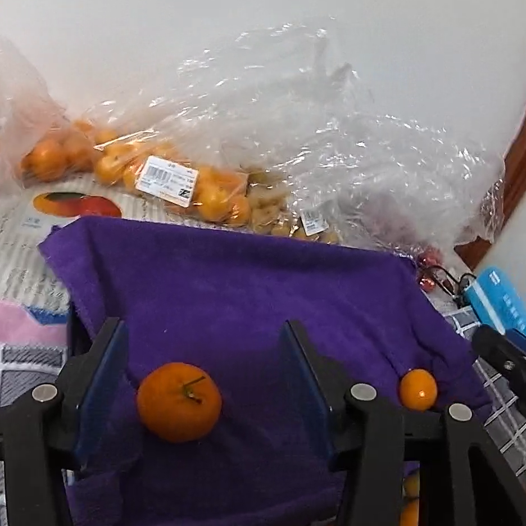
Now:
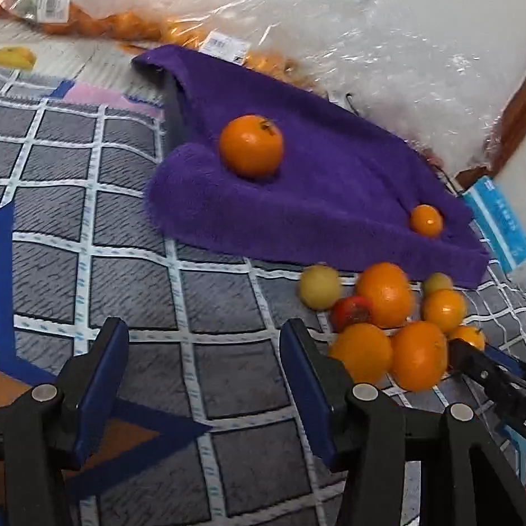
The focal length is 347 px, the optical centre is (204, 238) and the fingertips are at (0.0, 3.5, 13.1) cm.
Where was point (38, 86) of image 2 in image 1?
out of view
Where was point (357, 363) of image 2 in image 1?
out of view
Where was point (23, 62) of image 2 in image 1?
out of view
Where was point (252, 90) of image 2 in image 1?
[194, 257]
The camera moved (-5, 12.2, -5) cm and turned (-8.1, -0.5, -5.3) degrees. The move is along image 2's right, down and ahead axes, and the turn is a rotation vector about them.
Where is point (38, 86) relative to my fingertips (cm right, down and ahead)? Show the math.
Match in image 1: out of view, so can't triangulate
Depth ≈ 22.0 cm
Right of the camera ≈ -12.4 cm
Down from the camera ≈ -11.4 cm
From the fingertips = (right, down, depth) − fingertips = (-12.4, -11.4, 22.0) − (0.0, 3.5, 13.1) = (-12.4, -14.9, 8.9) cm
Between the fingers? no
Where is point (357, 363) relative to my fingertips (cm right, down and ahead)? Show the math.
Match in image 1: out of view, so can't triangulate
Depth ≈ 13.7 cm
Right of the camera ≈ 6.8 cm
Down from the camera ≈ 5.6 cm
From the fingertips = (right, down, depth) − fingertips = (6.8, 5.6, 13.7) − (0.0, 3.5, 13.1) = (6.8, 2.1, 0.6) cm
Between the fingers? no
